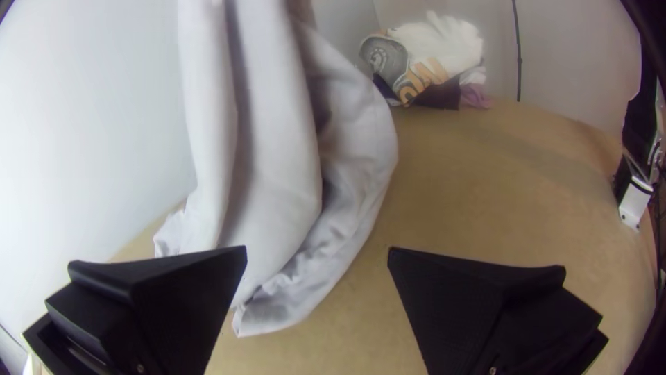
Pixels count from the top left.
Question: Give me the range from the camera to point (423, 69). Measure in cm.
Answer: 37.4

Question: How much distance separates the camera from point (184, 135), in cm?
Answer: 47.3

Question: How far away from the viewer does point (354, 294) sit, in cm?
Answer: 19.1

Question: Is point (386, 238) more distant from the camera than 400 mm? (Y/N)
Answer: N

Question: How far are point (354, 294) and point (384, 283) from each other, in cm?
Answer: 2.7

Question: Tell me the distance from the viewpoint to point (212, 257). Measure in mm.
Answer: 76

